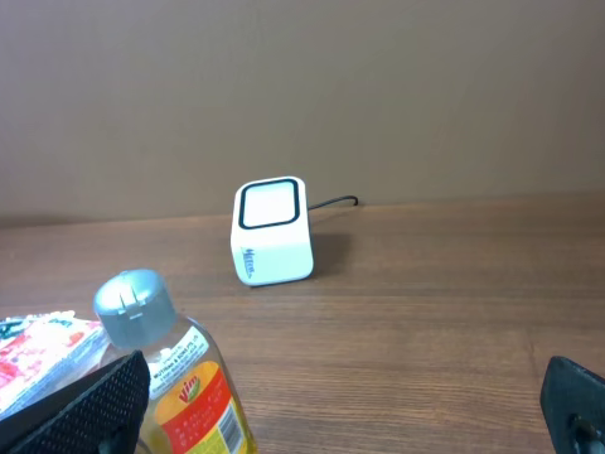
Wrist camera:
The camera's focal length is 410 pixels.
(1) move needed by the fingertips to reach the bottle at pixel <193, 415>, gripper frame
Solution: I'd say 7.5 cm to the left, 9.6 cm down and 7.1 cm forward.
(2) Measure how far the white-faced barcode scanner at pixel <271, 247> is from the gripper's fingertips.
Solution: Roughly 36.7 cm.
